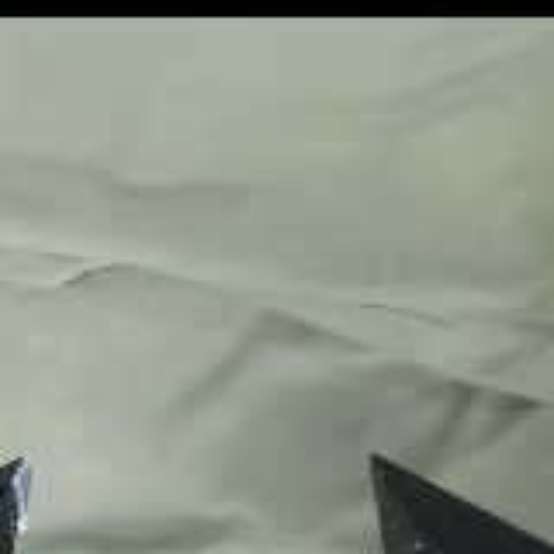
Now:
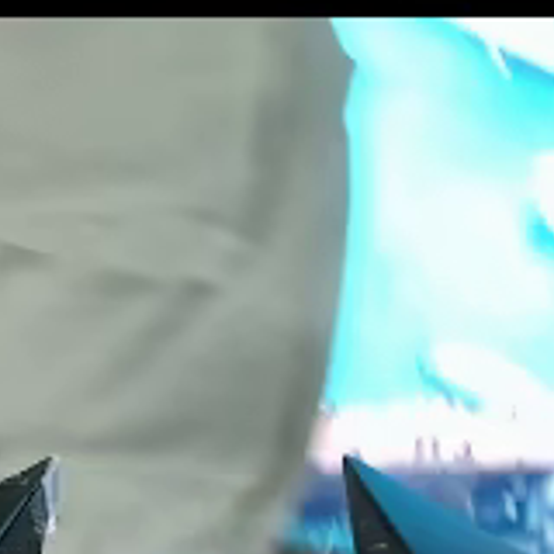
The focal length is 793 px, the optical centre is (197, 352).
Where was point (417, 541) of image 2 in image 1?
on the gripper
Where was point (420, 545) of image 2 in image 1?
on the gripper
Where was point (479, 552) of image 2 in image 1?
on the gripper
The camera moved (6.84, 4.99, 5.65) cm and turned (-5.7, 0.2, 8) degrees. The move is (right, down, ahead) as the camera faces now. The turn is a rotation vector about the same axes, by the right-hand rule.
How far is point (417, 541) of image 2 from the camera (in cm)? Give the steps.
In image 1: it moves with the camera, so can't triangulate
Estimated depth ~ 14.6 cm
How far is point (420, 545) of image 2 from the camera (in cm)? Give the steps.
In image 1: it moves with the camera, so can't triangulate
Estimated depth ~ 14.4 cm
